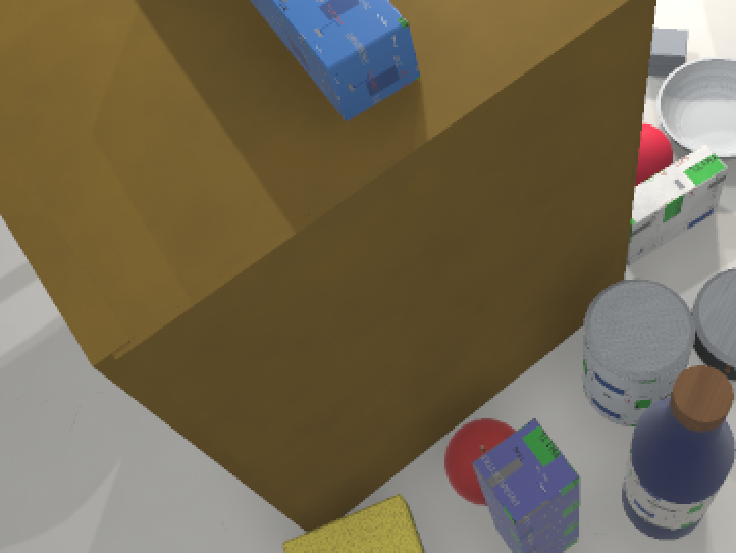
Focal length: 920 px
As the crow flies, the surface at (x=84, y=256) to the can located at (x=635, y=347) is 35cm.
The distance between the camera and the can located at (x=635, y=347) comes out to 59cm.
By my estimate, the surface at (x=84, y=256) is 41cm from the camera.
The camera sees the surface at (x=361, y=211) at a depth of 41cm.
The surface at (x=710, y=31) has a depth from the camera of 83cm.
The distance between the camera and the surface at (x=341, y=523) comes out to 66cm.
From the viewpoint of this photo, the surface at (x=416, y=537) is 65cm away.
